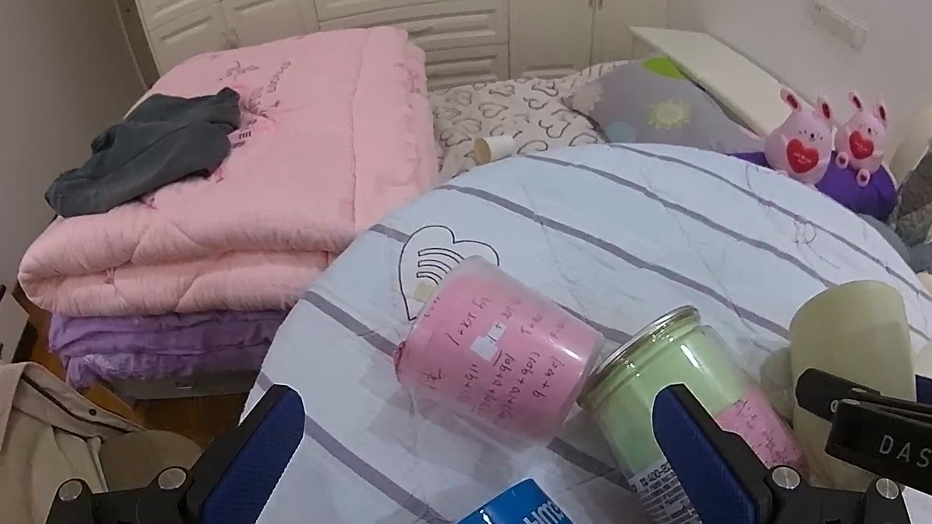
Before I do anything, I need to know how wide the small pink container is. about 6.7 cm
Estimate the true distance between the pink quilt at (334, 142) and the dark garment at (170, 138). about 32.5 cm
